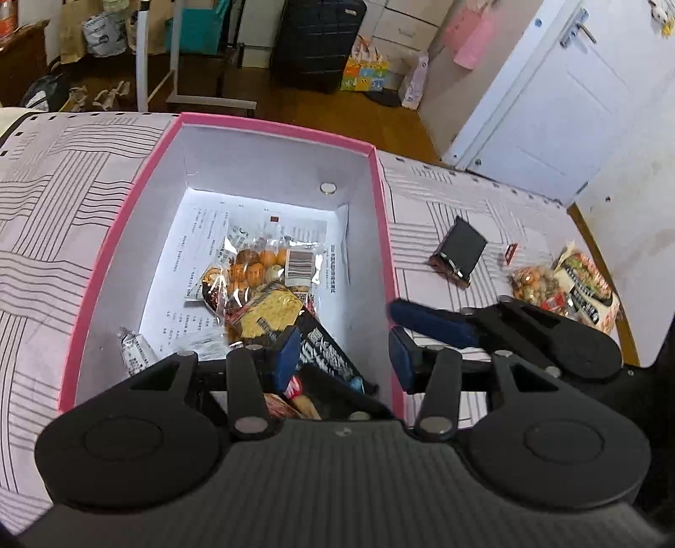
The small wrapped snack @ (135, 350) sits 17.1 centimeters from the camera.
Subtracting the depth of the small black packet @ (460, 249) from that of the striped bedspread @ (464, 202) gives 9.3 centimeters.
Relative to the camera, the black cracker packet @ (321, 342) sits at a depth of 22.3 centimeters.
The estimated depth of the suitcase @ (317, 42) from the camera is 117.7 centimeters.
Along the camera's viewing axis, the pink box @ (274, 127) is 28.9 centimeters out.
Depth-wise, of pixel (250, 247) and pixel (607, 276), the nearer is pixel (250, 247).
